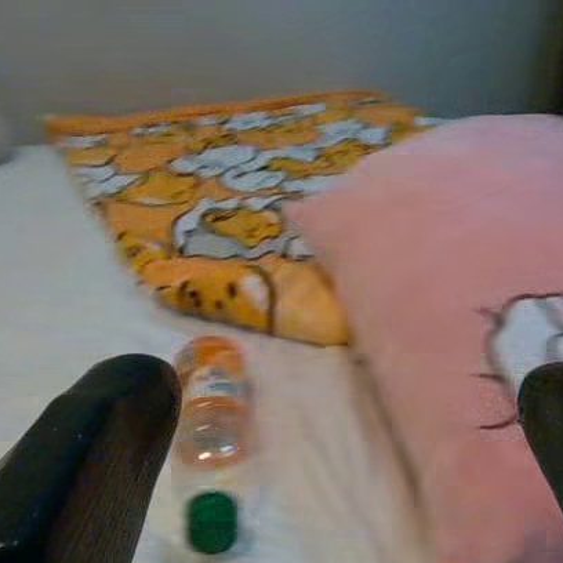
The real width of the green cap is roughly twenty-seven millimetres.
